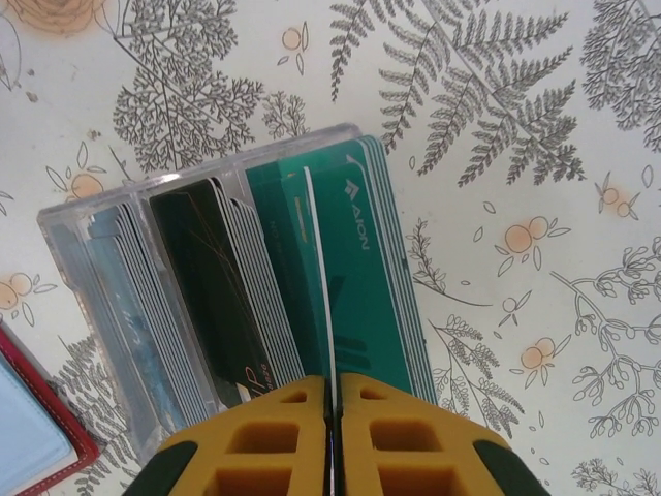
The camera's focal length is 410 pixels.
Tell me: the point at [312, 350] or the point at [51, 76], which is nearer the camera?
point at [312, 350]
I'd like the distance from the camera to the point at [93, 38]. Give it in mm. Number only.
155
Which one is more in the foreground, the point at [190, 298] or the point at [9, 378]?
point at [190, 298]
Straight-line distance, the point at [593, 196] to the point at [93, 38]? Give it in mm. Number only.
214
